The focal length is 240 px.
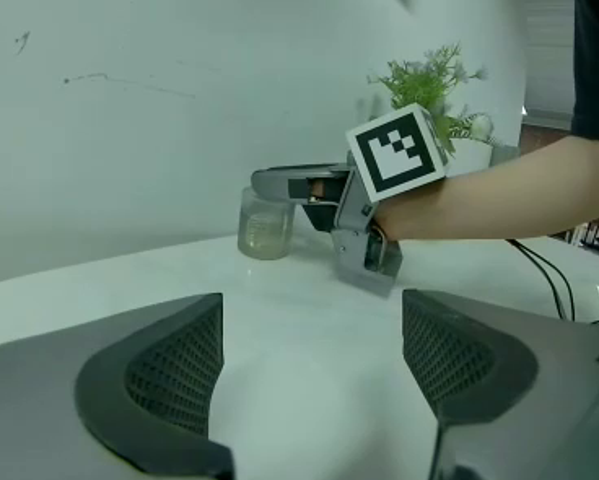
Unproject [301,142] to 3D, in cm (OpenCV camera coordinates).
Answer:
(0.3, -14.5, 34.7)

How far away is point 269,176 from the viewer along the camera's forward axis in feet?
0.854

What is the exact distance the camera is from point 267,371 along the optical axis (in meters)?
0.176

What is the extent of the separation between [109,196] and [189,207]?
0.094m

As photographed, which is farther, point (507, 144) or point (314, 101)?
point (507, 144)

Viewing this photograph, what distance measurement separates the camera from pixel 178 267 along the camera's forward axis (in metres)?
0.260

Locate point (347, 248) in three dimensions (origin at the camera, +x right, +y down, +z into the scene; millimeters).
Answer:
(49, 9, 251)

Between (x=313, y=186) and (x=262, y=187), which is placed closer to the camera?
(x=313, y=186)

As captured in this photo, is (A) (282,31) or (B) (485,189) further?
(A) (282,31)

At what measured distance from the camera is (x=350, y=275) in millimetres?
307

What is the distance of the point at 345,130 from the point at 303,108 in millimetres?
97

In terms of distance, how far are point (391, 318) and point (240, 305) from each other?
14.8 centimetres

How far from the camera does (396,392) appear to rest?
169mm

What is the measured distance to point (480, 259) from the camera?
40.5 cm

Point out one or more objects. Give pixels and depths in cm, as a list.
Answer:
- bottle (266, 223): 28.2 cm

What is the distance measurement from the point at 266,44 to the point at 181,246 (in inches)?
11.18

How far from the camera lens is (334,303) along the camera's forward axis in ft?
0.840

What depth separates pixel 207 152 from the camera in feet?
0.912
